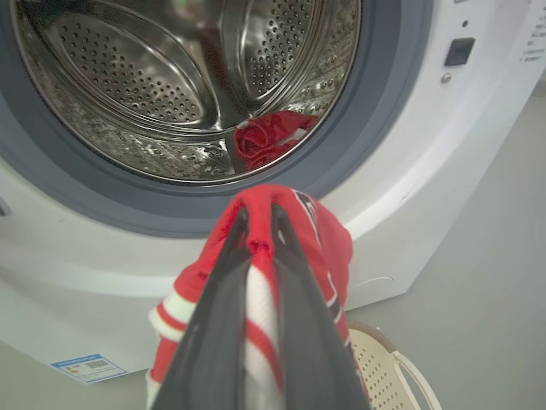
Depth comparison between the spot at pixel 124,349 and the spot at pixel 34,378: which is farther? The spot at pixel 34,378.
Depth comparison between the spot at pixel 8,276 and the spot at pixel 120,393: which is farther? The spot at pixel 120,393.
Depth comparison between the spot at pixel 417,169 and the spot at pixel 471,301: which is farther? The spot at pixel 471,301.
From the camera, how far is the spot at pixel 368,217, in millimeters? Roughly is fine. 358 mm.
